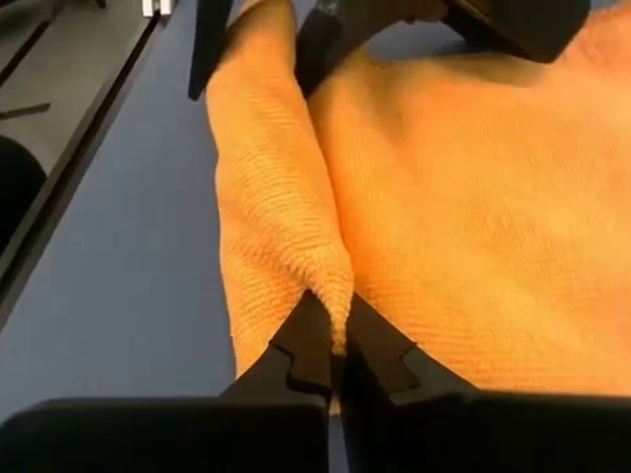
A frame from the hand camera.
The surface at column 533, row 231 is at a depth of 14.3 cm.
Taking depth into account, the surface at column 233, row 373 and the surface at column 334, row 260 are 5.1 cm apart.
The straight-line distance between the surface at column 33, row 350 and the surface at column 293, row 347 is 11.3 cm.
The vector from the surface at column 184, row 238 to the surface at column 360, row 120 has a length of 8.1 cm.
